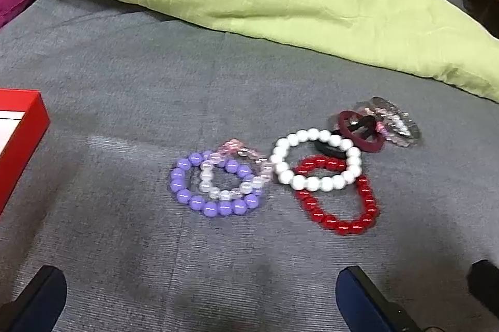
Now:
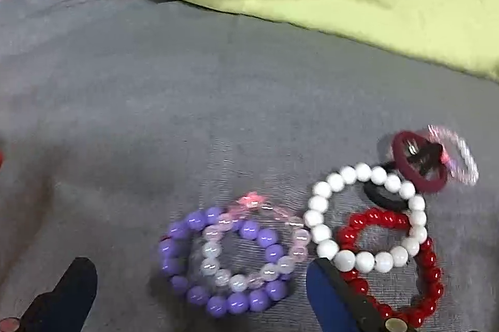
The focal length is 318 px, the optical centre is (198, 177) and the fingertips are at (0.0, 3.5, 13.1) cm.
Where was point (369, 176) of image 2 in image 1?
[318, 136]
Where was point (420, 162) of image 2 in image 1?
[360, 131]
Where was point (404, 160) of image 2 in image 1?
[345, 129]
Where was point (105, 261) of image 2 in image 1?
[129, 187]
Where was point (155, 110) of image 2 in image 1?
[162, 95]
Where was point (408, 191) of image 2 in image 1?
[346, 145]
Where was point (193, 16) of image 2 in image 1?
[189, 32]
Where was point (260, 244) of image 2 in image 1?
[239, 175]
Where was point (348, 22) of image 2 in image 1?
[313, 38]
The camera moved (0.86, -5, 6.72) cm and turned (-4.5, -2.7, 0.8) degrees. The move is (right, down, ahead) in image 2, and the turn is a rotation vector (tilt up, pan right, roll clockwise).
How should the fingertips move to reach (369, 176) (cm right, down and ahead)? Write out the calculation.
Same point in image 1: (318, 136)
Lens distortion: significant, but it mostly cancels in the depth
Corrected for the turn = (318, 136) rotated by (4.5, 2.7, -0.8) degrees = (336, 107)
Shift in y = 107 - 176 = -69 px
Pixels from centre = 107 - 177 = -70 px
Depth = (focal length · move down - pixels from centre · move ahead) / shift = (318 · (-5) - (-70) · 6.72) / (-69) = (-1590 - (-470.4)) / (-69) = -1119.6 / (-69) = 16.2 cm
Right of the camera ≈ 9.8 cm
Down from the camera ≈ -0.1 cm
Offset = (right, down, depth) - fingertips = (9.8, -0.1, 16.2) - (0.0, 3.5, 13.1) = (9.8, -3.6, 3.1) cm
Would closing now pinch that exact spot? no
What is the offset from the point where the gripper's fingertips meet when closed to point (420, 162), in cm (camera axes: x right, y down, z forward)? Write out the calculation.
Same point in image 1: (360, 131)
Lens distortion: too large to triangulate
Depth by eye ≈ 15.9 cm
Right of the camera ≈ 13.5 cm
Down from the camera ≈ -0.9 cm
Offset = (right, down, depth) - fingertips = (13.5, -0.9, 15.9) - (0.0, 3.5, 13.1) = (13.5, -4.4, 2.8) cm
Would closing now pinch that exact spot? no
